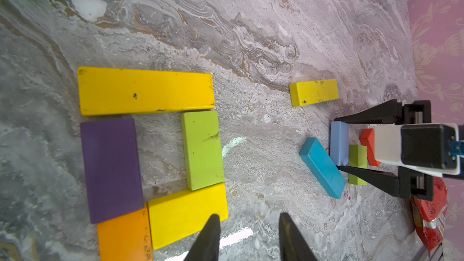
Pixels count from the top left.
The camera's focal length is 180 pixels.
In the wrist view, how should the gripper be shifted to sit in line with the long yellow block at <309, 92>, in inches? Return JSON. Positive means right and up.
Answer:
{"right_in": 3.1, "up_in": 0.5}
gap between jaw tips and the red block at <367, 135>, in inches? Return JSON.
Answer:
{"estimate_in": 11.9}
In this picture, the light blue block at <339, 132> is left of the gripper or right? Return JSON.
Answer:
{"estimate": "right"}
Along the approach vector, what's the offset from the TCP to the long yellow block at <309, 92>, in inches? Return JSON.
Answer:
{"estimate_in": 6.4}
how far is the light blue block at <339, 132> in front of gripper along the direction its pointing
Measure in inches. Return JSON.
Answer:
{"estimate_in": 6.4}
